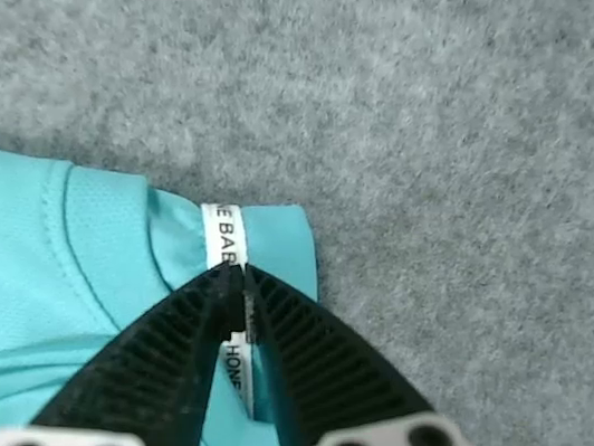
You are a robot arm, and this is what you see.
Comparing how far point <326, 59> and point <580, 299> are from the camera, the nearer is point <326, 59>.
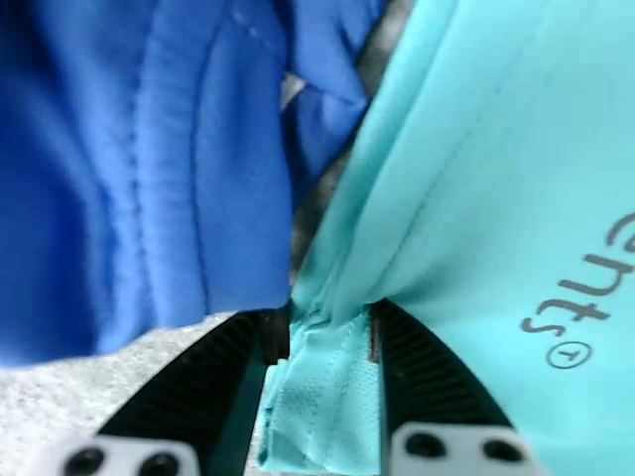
Comparing how far point <350, 85> and point <257, 386> are from the camera, the nearer is point <350, 85>.
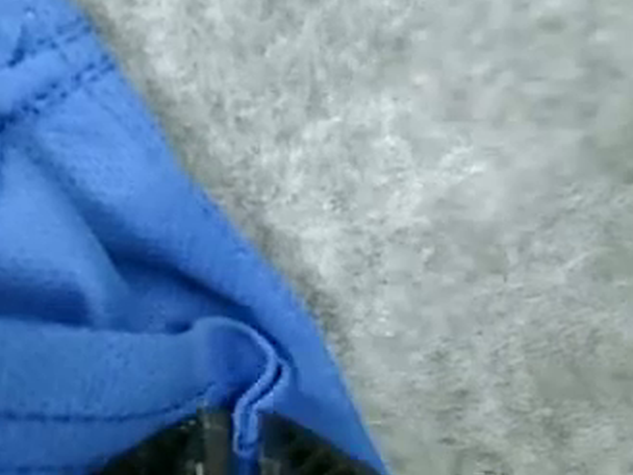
Comparing how far point <172, 16> and point <29, 466> are from the camera, the nearer is point <29, 466>.
